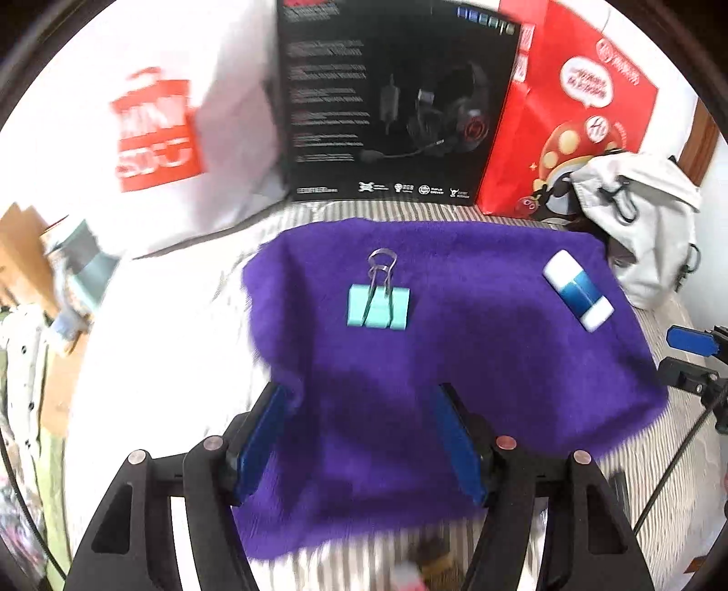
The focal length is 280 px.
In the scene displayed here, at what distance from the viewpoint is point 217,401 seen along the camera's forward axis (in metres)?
0.172

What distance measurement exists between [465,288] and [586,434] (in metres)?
0.164

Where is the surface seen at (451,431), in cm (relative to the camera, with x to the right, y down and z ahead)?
(3.1, 4.0, 8.6)

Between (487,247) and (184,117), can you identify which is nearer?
(184,117)

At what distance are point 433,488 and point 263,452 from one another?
0.369ft

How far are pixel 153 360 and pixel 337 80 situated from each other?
28.2 cm

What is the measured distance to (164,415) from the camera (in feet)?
0.531

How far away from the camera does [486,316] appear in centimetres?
20.7

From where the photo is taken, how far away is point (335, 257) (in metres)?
0.213

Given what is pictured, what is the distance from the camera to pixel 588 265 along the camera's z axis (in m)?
0.227

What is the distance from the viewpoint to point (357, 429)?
0.529 ft

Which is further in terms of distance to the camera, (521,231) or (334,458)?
(521,231)

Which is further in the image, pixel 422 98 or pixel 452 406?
pixel 422 98

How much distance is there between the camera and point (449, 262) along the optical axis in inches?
9.03

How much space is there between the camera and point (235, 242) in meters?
0.254

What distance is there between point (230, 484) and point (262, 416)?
32 mm

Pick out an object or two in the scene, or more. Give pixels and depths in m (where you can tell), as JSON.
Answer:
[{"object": "purple towel", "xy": [409, 409], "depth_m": 0.169}, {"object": "red mushroom-print bag", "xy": [573, 113]}, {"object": "white shopping bag", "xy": [149, 127]}, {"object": "grey drawstring pouch", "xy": [645, 227]}, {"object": "teal binder clip", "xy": [379, 308], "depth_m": 0.194}, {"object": "black headset box", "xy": [391, 104], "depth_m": 0.195}]

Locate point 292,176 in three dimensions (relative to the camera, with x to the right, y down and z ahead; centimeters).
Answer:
(-6.9, -14.3, 25.7)
